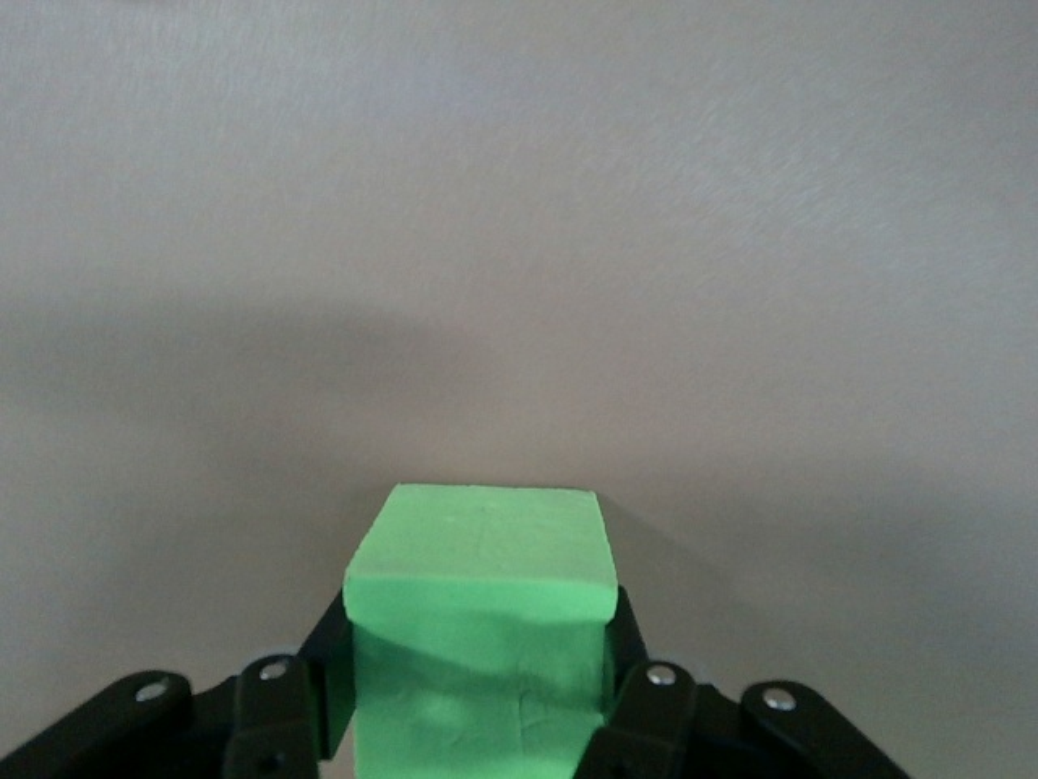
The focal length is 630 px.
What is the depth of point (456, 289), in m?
0.173
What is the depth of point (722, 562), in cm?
19.1
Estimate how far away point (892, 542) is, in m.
0.190
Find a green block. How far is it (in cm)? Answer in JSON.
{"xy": [480, 591], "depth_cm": 12.6}
